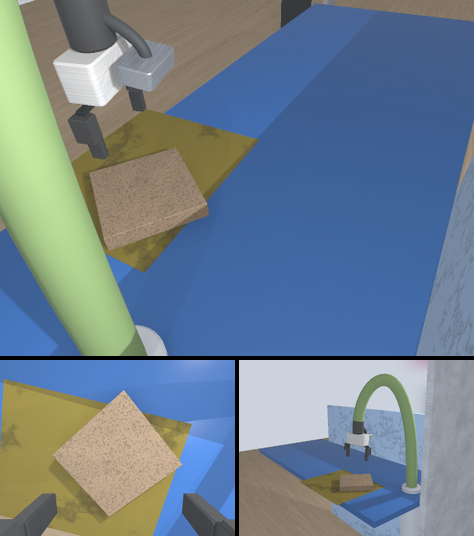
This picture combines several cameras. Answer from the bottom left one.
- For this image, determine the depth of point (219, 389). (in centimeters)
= 20.4
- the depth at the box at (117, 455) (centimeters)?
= 20.6
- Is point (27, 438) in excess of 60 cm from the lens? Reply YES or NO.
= NO
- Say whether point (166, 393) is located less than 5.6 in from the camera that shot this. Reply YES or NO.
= NO
